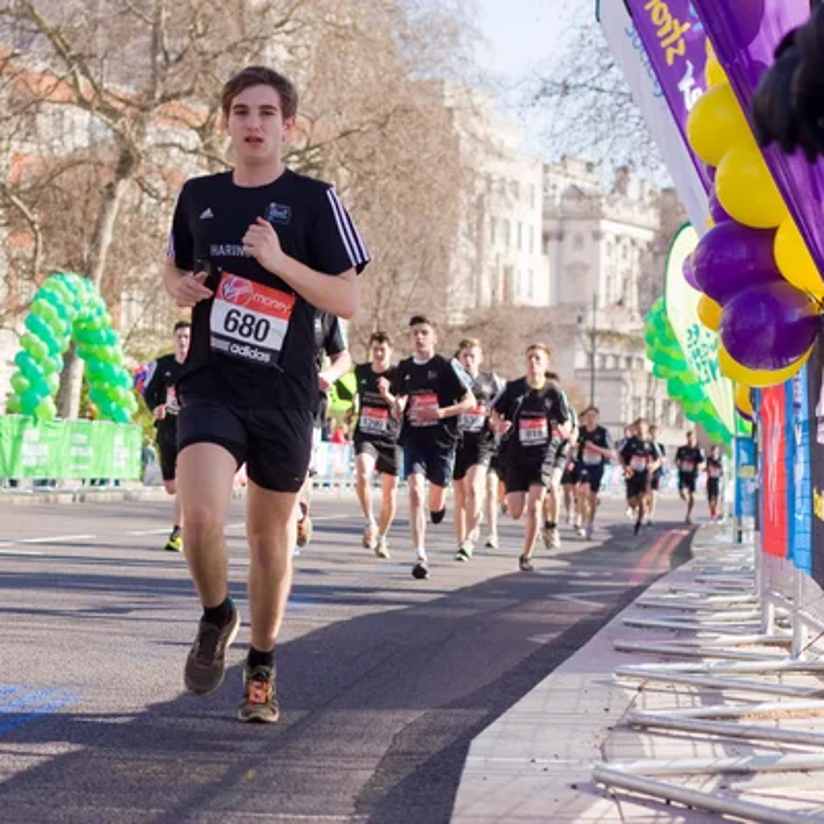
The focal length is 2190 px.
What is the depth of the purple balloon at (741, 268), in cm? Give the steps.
Edges: (690, 265), (777, 265)
Actual span: about 27.2 cm
Apparent span = 777 - 690 = 87 px
Depth = focal length * actual span / apparent span = 2190 * 27.2 / 87 = 684.7 cm
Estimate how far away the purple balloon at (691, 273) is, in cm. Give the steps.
Edges: (689, 255), (697, 291)
Actual span: about 12.5 cm
Apparent span = sqrt((697 - 689)^2 + (291 - 255)^2) = 37 px
Depth = focal length * actual span / apparent span = 2190 * 12.5 / 37 = 739.9 cm
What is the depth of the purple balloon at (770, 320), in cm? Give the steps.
Edges: (720, 325), (819, 325)
Actual span: about 29.4 cm
Apparent span = 819 - 720 = 99 px
Depth = focal length * actual span / apparent span = 2190 * 29.4 / 99 = 650.4 cm
